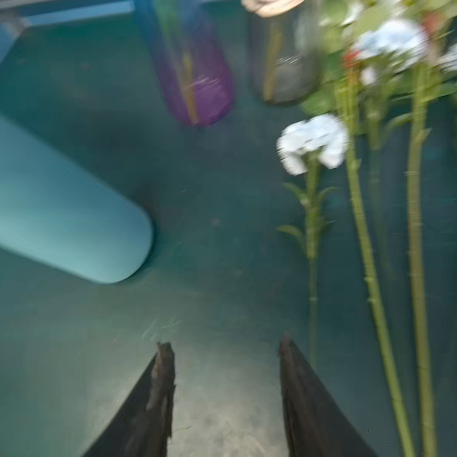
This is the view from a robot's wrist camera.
* **pre-approach TCP alignment for the pale teal cylindrical vase @ x=6, y=186:** 15.0 centimetres left / 2.7 centimetres up.
* **forward gap from the gripper tips along the tool axis to the pale teal cylindrical vase @ x=6, y=186:** 10.3 centimetres.
